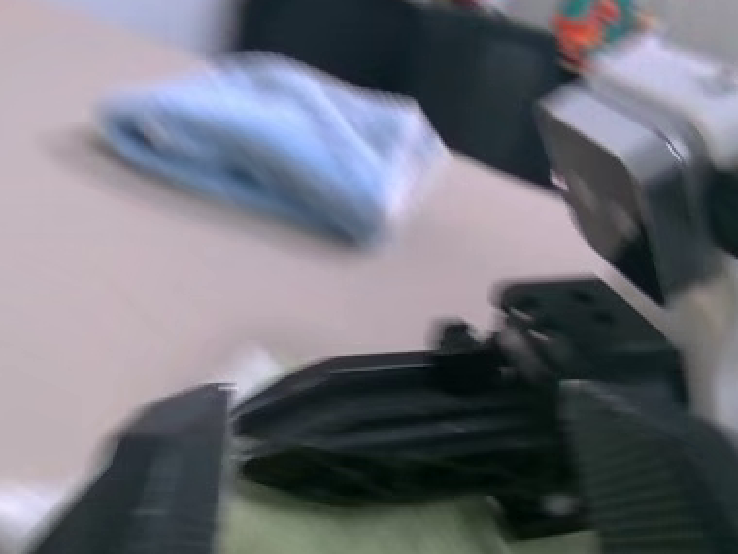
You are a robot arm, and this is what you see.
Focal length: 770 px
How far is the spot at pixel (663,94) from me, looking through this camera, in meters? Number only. 0.157
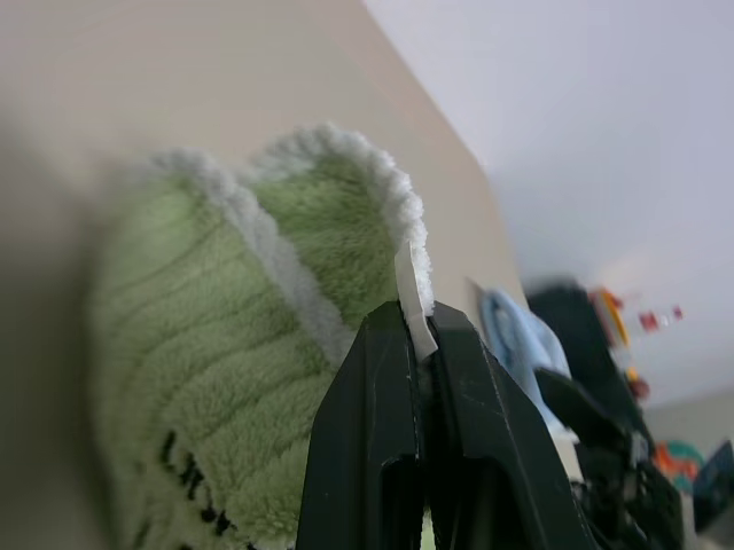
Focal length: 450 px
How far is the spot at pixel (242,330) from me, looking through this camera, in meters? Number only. 0.105
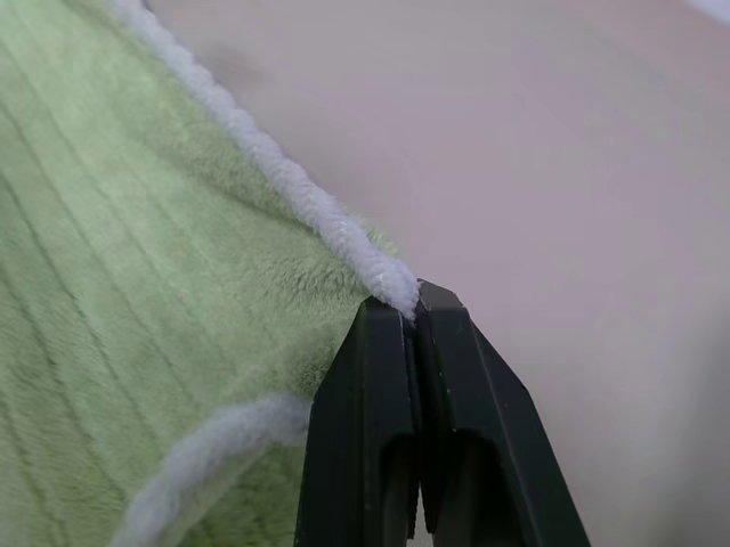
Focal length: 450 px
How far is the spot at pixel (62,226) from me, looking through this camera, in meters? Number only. 0.129
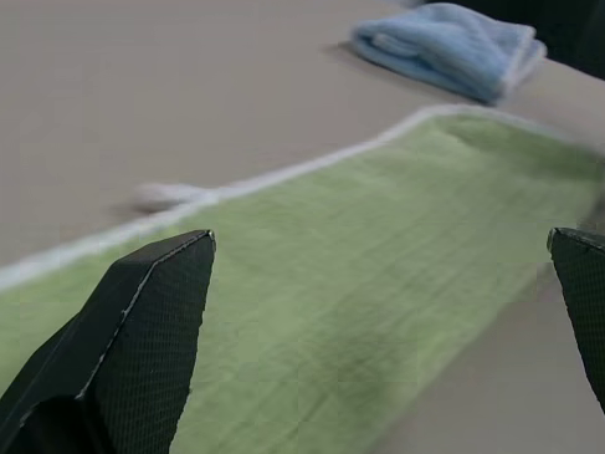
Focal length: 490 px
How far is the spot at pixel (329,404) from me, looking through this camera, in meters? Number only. 0.148
